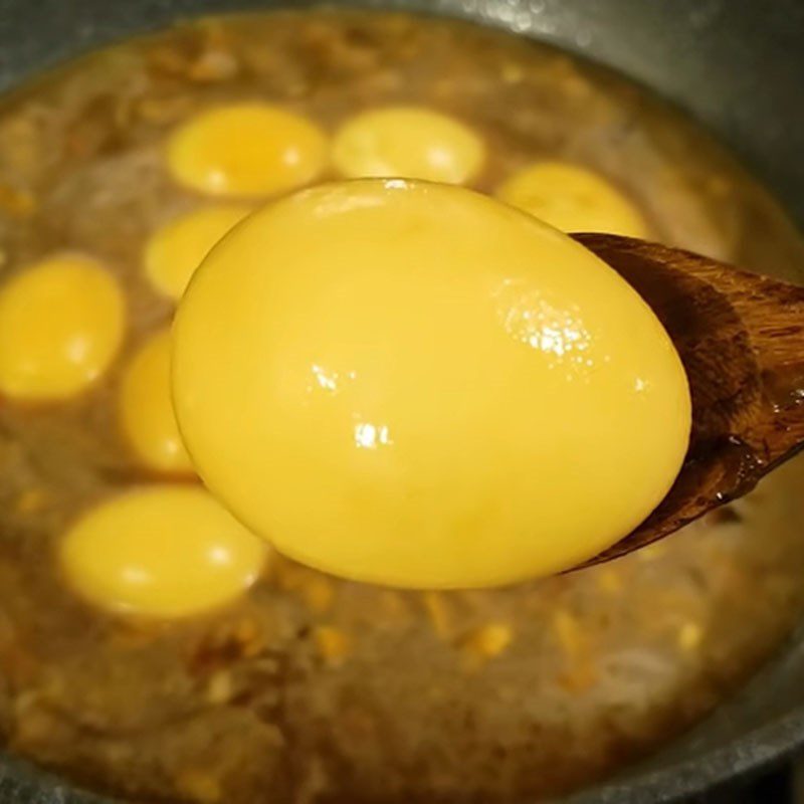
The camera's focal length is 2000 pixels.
Prompt: Of the two, the spot at pixel (x=478, y=525) and the spot at pixel (x=435, y=164), which is closest to the camera?
Response: spot at pixel (x=478, y=525)

Prompt: Checking: how far is the large yellow egg at pixel (x=426, y=389) from my camera right now? (Unit: m) Number only.
Response: 0.204

Prompt: Is it more than 0.13m from the camera to the spot at pixel (x=334, y=407)? Return a boolean.
Response: true

Prompt: What depth would a depth sensor at the camera report for the spot at pixel (x=378, y=422)? (Unit: m) Number only.
Response: 0.204

Prompt: How far does the spot at pixel (x=435, y=164) sit from the large yellow egg at pixel (x=426, y=389)? (Unit: m) Number only.
Response: 0.102

